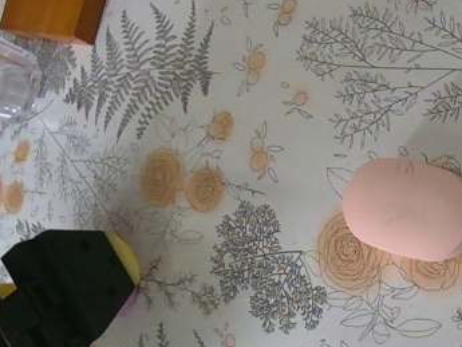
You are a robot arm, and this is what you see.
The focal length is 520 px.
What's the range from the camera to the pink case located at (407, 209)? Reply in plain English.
The pink case located at (407, 209) sits 21.1 centimetres from the camera.
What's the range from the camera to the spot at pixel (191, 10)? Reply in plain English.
The spot at pixel (191, 10) sits 35.9 centimetres from the camera.
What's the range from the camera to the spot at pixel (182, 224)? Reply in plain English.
The spot at pixel (182, 224) sits 33.3 centimetres from the camera.
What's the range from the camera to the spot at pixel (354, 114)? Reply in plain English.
The spot at pixel (354, 114) sits 26.5 centimetres from the camera.
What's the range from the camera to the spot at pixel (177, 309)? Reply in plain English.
The spot at pixel (177, 309) sits 32.4 centimetres from the camera.
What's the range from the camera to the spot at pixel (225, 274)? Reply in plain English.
The spot at pixel (225, 274) sits 30.4 centimetres from the camera.
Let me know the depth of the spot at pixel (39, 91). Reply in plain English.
The spot at pixel (39, 91) sits 46.7 centimetres from the camera.
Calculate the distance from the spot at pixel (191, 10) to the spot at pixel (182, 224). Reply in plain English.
The actual distance between the spot at pixel (191, 10) and the spot at pixel (182, 224) is close to 14.3 centimetres.
